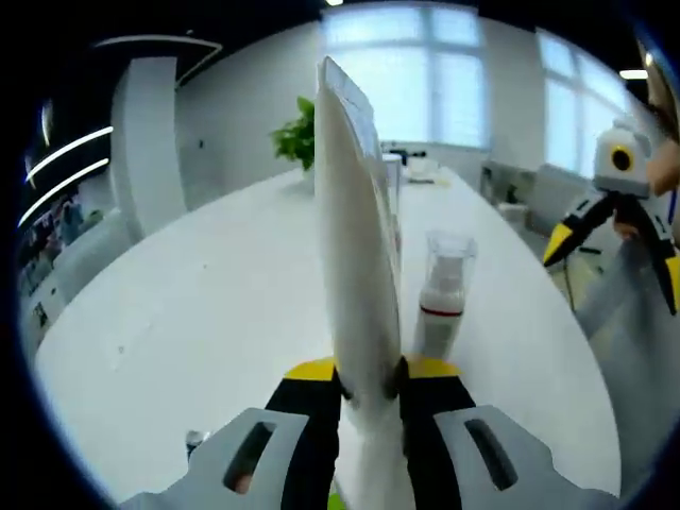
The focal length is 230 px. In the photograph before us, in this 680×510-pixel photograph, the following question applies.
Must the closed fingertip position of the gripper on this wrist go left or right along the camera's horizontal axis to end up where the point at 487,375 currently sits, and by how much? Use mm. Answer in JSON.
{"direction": "right", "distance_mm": 118}

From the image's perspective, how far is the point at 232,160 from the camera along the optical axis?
2224 mm

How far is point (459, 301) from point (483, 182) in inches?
84.14

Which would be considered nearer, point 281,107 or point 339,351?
point 339,351

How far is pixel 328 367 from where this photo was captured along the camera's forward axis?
0.096 meters

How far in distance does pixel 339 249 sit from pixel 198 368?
0.232 metres

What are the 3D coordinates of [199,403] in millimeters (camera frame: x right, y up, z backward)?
(-154, -133, -139)

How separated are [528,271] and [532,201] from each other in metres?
1.310

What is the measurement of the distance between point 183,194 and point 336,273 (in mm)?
2992

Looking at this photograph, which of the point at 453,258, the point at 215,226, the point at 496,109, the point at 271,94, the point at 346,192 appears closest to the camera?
the point at 346,192

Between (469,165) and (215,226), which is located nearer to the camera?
(215,226)

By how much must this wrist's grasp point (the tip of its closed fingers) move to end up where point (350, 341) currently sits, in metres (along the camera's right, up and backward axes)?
(-0.002, 0.023, 0.050)

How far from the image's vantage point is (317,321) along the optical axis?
24.4 cm

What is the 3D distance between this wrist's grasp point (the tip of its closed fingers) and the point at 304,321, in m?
0.137

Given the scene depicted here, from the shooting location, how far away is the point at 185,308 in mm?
254

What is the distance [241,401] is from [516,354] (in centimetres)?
27.0

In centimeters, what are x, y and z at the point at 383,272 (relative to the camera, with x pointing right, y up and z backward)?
(0.7, -0.3, -7.0)

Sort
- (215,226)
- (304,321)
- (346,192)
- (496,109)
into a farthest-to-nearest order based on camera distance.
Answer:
(496,109), (215,226), (304,321), (346,192)

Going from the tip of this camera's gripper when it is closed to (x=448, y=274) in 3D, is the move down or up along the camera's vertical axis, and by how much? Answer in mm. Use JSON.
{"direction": "up", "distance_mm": 43}

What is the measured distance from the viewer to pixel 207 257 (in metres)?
0.391

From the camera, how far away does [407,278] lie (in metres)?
0.307

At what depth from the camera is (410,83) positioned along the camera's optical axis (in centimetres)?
159.0

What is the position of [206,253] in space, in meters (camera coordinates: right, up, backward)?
(-0.339, 0.018, -0.408)

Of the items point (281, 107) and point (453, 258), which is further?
point (281, 107)

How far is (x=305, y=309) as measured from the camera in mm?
262

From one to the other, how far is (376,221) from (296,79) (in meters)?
2.566

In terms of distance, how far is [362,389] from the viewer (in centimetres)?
8.1
